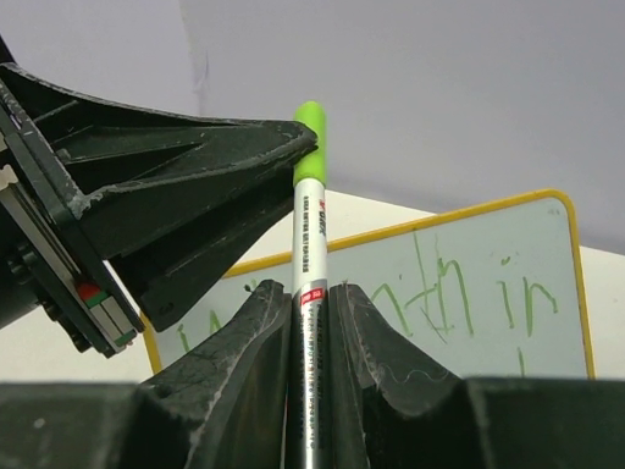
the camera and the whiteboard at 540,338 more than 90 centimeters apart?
No
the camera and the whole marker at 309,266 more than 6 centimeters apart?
Yes
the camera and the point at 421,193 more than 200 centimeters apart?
No
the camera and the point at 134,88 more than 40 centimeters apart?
Yes
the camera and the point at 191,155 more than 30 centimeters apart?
No
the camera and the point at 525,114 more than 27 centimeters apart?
Yes
